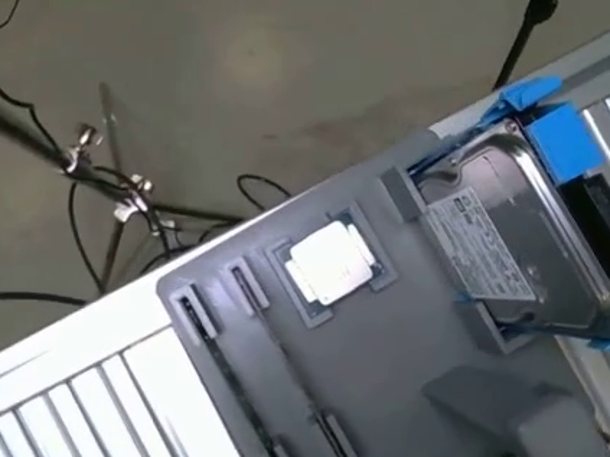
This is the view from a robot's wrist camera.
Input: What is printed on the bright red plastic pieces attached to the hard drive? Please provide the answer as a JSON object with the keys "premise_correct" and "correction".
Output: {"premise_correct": false, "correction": "The plastic pieces attached to the hard drive are blue, not red, and no printing is discernible on them."}
Input: I need to know if the grey parts tray seen at 391,395 is closer than 8 inches to the camera. Yes or no?
Output: no
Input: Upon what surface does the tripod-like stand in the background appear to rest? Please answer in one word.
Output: Floor
Input: Could you estimate how far the spot at 410,299 is from the camera? Answer in a sentence.
Output: From the viewpoint of this photo, the spot at 410,299 is 14.5 inches away.
Input: What distance is the blue bracket seen at 564,143 from the camera at? Answer in a sentence.
Output: The range from the camera to the blue bracket seen at 564,143 is 8.9 inches.
Input: Work out whether the spot at 434,212 or the spot at 465,198 is the more distant one. Answer in a sentence.
Output: Of the spot at 434,212 and the spot at 465,198, the more remote from the camera is the spot at 434,212.
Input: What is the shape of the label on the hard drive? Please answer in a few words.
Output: Roughly rectangular.
